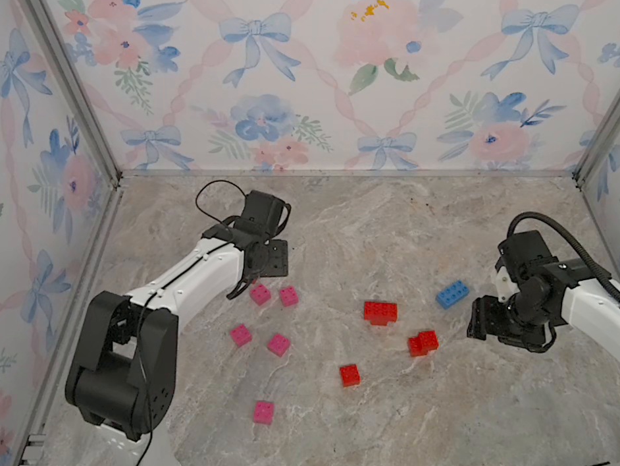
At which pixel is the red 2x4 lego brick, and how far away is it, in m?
(376, 313), 0.951 m
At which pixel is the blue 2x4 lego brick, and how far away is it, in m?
(452, 294), 0.993 m
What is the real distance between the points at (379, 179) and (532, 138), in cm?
38.0
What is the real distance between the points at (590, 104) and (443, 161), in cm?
34.4
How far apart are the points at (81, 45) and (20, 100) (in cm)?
18.1
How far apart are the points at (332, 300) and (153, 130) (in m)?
0.589
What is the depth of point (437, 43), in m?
0.999
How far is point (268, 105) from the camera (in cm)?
112.0
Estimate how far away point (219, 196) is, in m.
1.189
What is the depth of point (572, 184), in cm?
122.7
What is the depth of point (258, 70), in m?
1.046
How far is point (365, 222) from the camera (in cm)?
114.0
